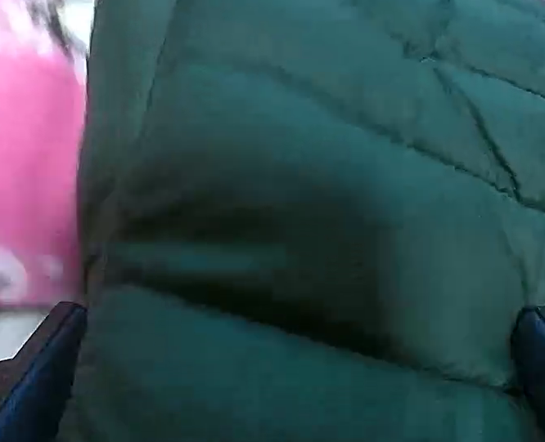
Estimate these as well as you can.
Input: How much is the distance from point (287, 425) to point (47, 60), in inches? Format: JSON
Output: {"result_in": 6.0}
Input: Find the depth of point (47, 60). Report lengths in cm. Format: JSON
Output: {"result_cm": 16.4}
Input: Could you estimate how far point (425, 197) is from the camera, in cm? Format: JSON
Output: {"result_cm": 9.9}
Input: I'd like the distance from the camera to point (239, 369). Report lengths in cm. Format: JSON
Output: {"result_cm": 8.1}
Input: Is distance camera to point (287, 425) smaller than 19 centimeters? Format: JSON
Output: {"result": true}
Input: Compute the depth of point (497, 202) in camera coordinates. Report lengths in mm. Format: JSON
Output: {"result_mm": 106}
